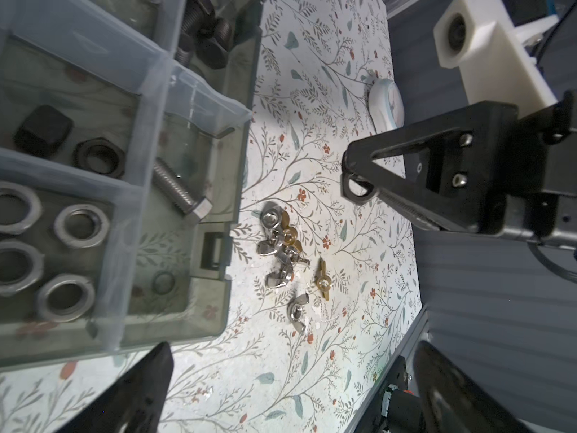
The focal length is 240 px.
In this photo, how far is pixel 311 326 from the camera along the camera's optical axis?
30.3 cm

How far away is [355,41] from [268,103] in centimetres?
28.6

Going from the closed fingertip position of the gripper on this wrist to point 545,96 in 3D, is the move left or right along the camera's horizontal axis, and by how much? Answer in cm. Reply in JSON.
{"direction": "right", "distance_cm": 13.6}

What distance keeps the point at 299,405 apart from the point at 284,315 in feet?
0.330

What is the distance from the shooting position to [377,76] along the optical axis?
0.507 meters

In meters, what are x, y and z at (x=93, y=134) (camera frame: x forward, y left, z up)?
(0.157, 0.124, 0.049)

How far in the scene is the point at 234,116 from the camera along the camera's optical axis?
18.4cm

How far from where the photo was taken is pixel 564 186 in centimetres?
10.5

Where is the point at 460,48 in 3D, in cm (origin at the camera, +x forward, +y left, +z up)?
(15.8, -11.3, 10.3)

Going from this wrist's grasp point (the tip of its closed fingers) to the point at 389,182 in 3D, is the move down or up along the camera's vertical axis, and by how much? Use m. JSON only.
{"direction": "up", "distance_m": 0.070}

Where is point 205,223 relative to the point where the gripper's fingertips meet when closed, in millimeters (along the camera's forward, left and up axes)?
(99, 67, 45)

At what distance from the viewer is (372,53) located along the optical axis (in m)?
0.499

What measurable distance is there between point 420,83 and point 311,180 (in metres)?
0.472

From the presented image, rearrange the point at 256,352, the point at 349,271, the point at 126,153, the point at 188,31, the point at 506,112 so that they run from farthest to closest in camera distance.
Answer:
the point at 349,271 → the point at 256,352 → the point at 188,31 → the point at 126,153 → the point at 506,112

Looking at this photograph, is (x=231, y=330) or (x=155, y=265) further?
(x=231, y=330)

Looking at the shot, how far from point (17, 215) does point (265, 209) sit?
0.177 meters

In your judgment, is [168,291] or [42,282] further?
[168,291]

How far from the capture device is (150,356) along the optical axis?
0.273 feet

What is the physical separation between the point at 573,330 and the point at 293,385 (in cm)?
59.4

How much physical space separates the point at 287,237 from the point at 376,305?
10.35 inches

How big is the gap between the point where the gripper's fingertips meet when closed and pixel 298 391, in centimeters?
22.9

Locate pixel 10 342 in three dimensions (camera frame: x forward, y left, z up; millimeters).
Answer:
(126, 142, -60)

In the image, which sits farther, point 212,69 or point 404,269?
point 404,269

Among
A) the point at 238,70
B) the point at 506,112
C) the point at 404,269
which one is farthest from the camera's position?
the point at 404,269

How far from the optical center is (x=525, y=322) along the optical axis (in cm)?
51.8

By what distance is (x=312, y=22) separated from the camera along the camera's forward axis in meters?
0.346

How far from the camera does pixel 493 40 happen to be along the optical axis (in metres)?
0.142
